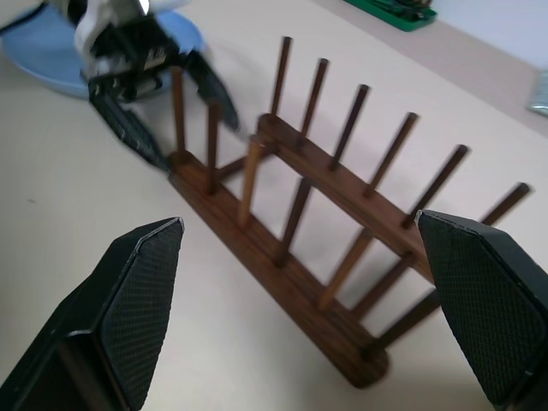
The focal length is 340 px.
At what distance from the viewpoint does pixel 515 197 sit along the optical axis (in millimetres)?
170

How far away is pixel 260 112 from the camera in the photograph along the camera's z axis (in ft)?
1.16

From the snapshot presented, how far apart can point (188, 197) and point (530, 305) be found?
0.23 m

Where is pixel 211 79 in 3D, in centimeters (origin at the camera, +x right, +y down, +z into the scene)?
(-4.8, -10.6, 28.3)

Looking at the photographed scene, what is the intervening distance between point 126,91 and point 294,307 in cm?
21.1

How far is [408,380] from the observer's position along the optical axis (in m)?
0.20

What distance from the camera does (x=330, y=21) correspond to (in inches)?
21.48

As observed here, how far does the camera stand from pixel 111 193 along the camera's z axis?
0.26 m

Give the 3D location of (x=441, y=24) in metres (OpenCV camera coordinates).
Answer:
(0.328, -0.344, 0.632)

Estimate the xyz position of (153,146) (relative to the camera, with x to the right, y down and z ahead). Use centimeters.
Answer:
(-8.2, -4.2, 24.0)

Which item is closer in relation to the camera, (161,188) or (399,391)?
(399,391)

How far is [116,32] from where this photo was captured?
0.23m

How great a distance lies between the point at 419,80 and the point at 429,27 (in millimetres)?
223

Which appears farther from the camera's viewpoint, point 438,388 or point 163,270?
point 438,388

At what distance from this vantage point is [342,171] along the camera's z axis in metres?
0.29

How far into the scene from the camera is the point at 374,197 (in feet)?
0.89

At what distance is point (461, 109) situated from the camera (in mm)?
432

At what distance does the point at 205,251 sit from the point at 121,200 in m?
0.08

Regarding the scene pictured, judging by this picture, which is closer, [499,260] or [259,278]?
[499,260]

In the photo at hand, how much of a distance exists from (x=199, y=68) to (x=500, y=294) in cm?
27.4

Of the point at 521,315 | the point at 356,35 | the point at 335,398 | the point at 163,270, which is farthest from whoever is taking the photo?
the point at 356,35

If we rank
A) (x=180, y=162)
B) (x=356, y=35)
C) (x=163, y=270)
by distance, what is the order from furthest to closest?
(x=356, y=35) > (x=180, y=162) > (x=163, y=270)

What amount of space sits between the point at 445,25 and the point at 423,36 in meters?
0.10
